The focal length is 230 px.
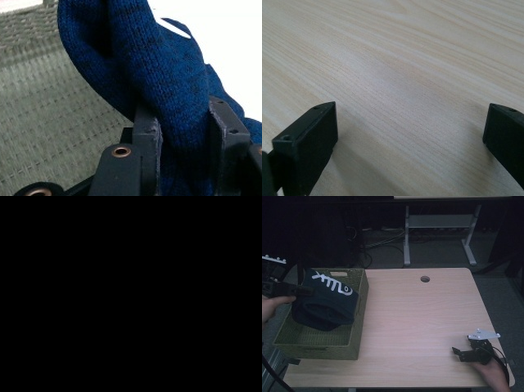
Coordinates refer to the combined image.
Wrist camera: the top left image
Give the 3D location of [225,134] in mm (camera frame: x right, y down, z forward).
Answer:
(31, 12, 72)

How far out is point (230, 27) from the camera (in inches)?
19.89

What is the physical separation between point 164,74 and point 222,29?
1.559 ft

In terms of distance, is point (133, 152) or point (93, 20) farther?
point (93, 20)

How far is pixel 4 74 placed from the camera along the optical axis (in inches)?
14.78

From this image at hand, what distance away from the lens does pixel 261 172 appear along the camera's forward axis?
0.193 feet

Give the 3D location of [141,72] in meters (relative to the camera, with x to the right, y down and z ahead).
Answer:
(0.004, -0.010, 0.088)

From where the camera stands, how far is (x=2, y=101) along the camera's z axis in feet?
1.174

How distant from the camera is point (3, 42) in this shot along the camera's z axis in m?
0.382

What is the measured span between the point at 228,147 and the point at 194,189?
0.092 feet

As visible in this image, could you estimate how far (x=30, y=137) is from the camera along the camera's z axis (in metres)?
0.342

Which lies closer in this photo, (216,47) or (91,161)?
(91,161)

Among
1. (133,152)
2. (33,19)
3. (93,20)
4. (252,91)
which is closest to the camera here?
(133,152)

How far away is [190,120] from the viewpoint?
8.7 centimetres

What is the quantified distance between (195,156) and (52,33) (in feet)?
1.257

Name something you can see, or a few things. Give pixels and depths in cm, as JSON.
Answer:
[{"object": "blue knit", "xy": [157, 68], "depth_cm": 8.7}]

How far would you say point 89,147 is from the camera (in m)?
0.347

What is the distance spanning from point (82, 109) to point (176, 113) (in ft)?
0.977
